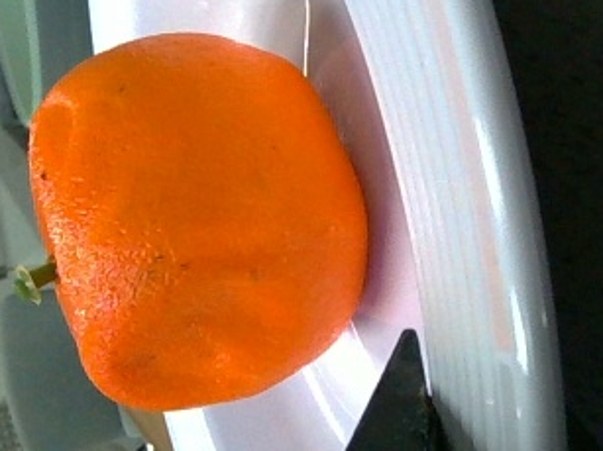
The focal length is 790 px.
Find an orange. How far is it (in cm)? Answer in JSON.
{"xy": [205, 228], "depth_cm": 13.2}
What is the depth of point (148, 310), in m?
0.131
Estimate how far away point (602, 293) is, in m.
0.130
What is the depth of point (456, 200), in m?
0.068
